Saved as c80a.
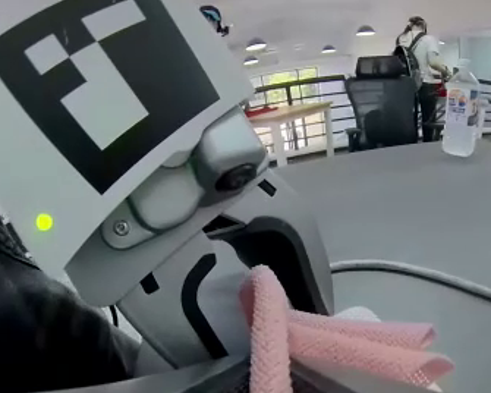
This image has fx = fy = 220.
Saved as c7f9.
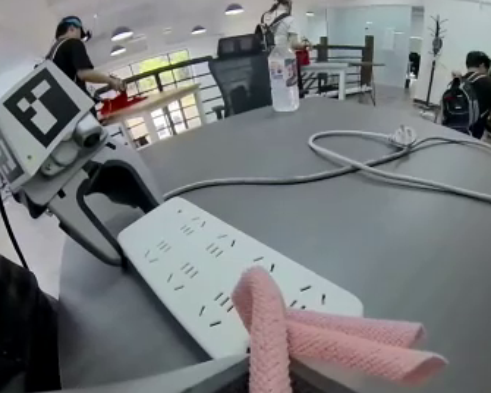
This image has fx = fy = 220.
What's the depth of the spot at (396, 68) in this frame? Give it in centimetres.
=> 429 centimetres
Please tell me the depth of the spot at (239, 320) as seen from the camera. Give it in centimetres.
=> 12 centimetres
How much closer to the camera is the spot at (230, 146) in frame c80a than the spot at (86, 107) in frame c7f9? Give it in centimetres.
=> 9 centimetres
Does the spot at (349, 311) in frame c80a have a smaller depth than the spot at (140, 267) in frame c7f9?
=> yes
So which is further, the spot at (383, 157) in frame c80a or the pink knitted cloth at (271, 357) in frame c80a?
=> the spot at (383, 157) in frame c80a
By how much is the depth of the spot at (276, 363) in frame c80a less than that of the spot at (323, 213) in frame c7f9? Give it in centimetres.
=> 17 centimetres
